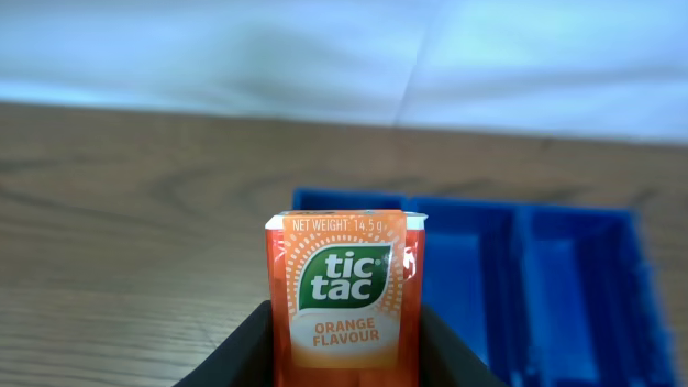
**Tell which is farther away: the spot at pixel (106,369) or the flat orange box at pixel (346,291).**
The spot at pixel (106,369), it's more distant.

